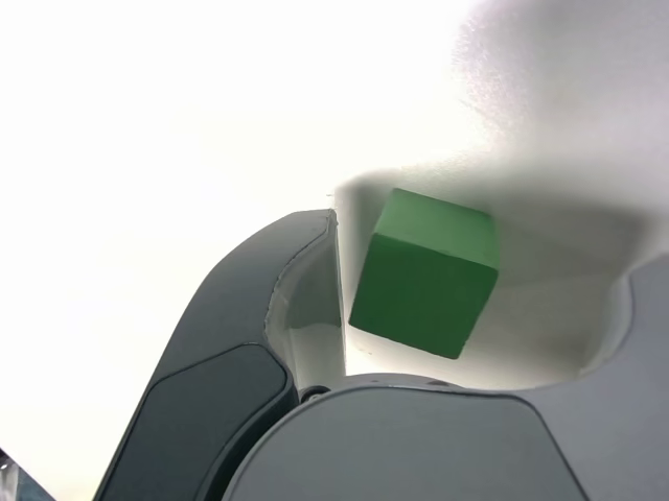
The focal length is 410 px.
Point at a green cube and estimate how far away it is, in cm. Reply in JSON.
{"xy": [429, 277], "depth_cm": 12.7}
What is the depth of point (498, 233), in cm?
15.4
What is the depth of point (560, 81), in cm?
12.4
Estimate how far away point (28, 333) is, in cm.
29.0
